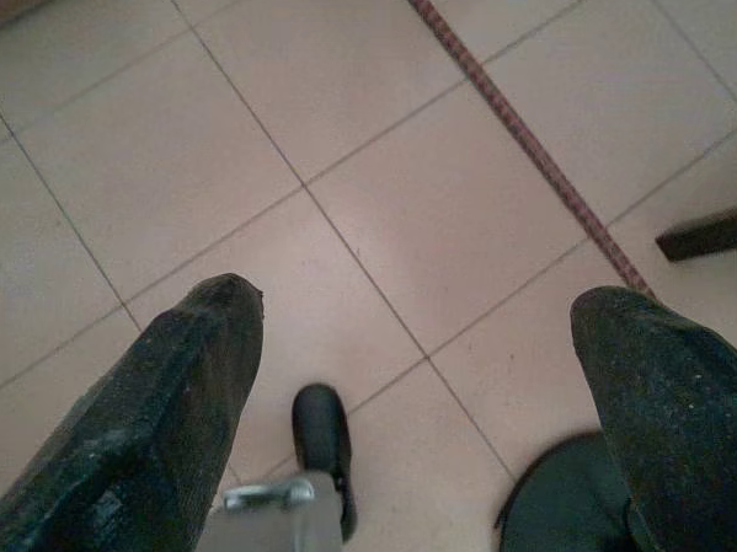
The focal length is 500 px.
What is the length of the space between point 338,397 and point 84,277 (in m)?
0.387

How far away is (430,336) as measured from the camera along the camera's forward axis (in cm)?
68.1

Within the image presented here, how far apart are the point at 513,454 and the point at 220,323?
673mm

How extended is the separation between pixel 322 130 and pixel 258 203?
0.463 feet

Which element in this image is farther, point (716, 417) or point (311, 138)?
point (311, 138)

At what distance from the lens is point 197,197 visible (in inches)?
27.08

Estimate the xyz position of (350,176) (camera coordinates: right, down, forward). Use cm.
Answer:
(-2.8, -14.4, 70.2)

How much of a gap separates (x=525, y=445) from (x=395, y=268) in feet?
0.991

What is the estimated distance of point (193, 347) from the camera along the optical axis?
6.9cm

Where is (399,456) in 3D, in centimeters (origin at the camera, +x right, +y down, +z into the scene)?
(4.0, 24.4, 66.1)

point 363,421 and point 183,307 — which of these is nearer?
point 183,307

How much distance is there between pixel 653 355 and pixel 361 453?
2.070ft

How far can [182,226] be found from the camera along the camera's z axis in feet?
2.237

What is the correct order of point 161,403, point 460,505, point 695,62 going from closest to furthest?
point 161,403, point 460,505, point 695,62

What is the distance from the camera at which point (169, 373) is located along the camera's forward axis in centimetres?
6.4

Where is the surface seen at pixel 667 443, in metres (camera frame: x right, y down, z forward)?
(0.043, 0.024, 0.070)

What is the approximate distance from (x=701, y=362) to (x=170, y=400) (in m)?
0.071

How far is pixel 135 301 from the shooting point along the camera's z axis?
0.666 m

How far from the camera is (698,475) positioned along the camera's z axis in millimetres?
64

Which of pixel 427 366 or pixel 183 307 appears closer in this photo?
pixel 183 307

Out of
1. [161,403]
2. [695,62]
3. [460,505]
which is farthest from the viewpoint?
[695,62]

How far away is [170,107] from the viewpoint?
2.303ft

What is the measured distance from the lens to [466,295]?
2.263ft
